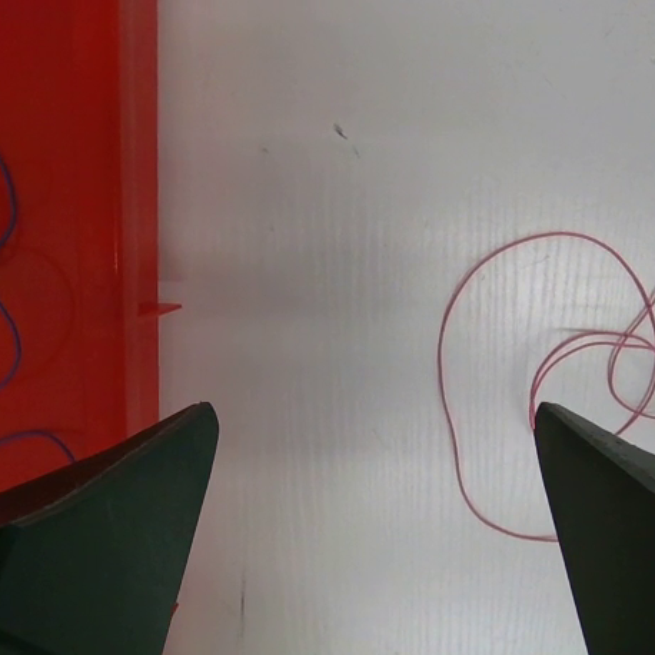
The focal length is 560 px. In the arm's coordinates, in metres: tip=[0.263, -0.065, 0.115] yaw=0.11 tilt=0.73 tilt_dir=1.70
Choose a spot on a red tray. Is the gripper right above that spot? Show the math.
Red tray: at (53, 79)
Going straight down, the gripper lands at: (381, 352)
Error right in the picture ≈ -0.138 m
Error up in the picture ≈ 0.118 m
Picture right, in the arm's axes = (cos(yaw), sin(yaw)) = (cos(0.11), sin(0.11)) = (0.994, 0.110)
Picture up, in the arm's axes = (-sin(yaw), cos(yaw)) = (-0.110, 0.994)
Move = error right * picture right + error up * picture up = -0.138 * (0.994, 0.110) + 0.118 * (-0.110, 0.994) = (-0.150, 0.102) m
New position = tip + move = (0.263, -0.065) + (-0.150, 0.102) = (0.113, 0.037) m
Length of the move = sqrt((-0.150)^2 + 0.102^2) = 0.181 m
Lined up (within 0.02 m)? 0.181 >= 0.02, so no
